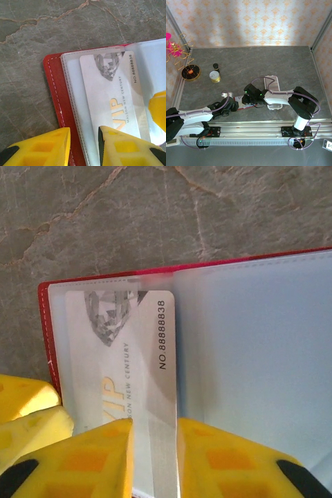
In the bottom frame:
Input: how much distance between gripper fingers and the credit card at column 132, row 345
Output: About 32 millimetres.
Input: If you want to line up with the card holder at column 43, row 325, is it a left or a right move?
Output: Left.
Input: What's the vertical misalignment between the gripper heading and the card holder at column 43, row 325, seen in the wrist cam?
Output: Up by 11 millimetres.
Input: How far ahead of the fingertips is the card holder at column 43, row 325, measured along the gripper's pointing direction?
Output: About 63 millimetres.
